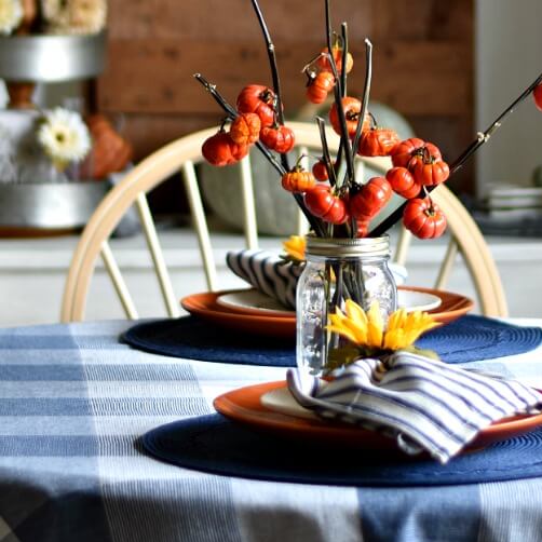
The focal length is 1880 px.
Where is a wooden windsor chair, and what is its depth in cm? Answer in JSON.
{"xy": [187, 167], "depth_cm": 230.7}
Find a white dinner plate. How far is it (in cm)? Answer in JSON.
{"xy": [280, 310], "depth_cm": 185.6}
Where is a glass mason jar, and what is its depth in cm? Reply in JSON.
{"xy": [335, 288], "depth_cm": 154.7}
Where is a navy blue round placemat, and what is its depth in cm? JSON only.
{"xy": [383, 470], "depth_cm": 132.4}
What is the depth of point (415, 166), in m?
1.47
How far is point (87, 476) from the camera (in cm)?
130.8
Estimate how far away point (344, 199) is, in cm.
149.0
